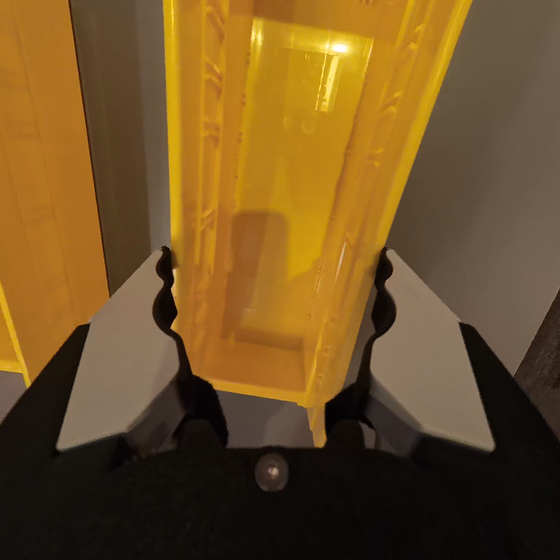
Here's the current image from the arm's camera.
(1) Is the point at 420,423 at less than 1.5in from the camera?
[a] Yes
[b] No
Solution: b
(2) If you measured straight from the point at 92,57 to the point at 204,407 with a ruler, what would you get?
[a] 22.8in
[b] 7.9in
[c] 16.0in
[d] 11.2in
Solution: d
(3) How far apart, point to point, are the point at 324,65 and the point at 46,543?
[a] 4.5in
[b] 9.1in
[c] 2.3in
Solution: b
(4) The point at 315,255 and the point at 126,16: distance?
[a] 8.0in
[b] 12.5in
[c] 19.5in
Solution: a
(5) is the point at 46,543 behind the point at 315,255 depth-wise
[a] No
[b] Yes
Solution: a
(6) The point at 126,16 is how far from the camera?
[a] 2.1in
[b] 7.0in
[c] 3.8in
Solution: b
